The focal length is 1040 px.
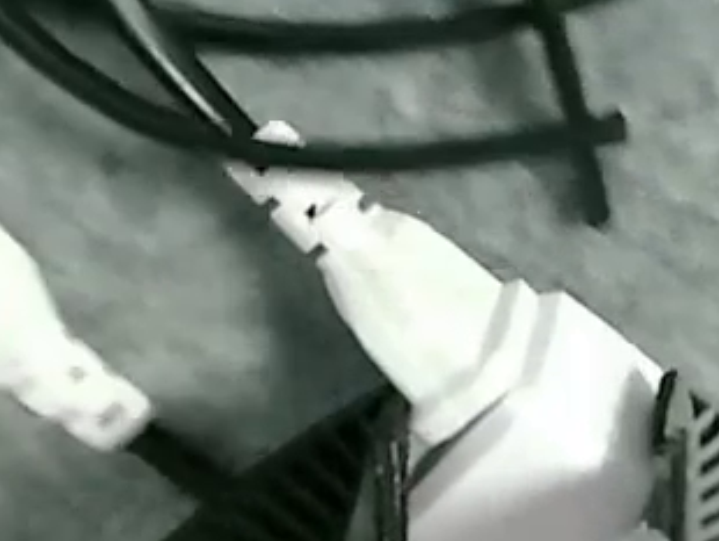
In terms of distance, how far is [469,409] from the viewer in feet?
0.39

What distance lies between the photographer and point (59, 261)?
5.50 inches

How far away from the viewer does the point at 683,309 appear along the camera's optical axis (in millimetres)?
136

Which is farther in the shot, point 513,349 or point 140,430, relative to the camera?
point 140,430

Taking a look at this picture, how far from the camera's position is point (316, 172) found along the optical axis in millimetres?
123

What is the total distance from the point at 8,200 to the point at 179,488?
0.155 ft

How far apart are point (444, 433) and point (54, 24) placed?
0.213 feet

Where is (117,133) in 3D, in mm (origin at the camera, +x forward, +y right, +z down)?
(131, -29, -17)

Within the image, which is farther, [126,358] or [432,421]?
[126,358]

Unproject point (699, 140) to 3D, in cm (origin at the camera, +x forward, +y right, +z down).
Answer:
(12.5, 4.2, -1.6)

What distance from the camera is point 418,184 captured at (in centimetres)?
13.2

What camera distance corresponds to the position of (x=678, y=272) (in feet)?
0.44

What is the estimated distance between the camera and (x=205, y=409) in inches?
5.85

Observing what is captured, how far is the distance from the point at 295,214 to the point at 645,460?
5.0cm

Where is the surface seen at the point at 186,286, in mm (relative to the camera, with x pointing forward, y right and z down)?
(140, -22, 2)

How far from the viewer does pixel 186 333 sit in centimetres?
14.3

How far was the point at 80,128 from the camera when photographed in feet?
0.43

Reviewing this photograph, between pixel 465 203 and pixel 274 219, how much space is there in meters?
0.02

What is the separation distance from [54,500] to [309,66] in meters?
0.07

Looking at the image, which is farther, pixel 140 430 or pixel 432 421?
pixel 140 430
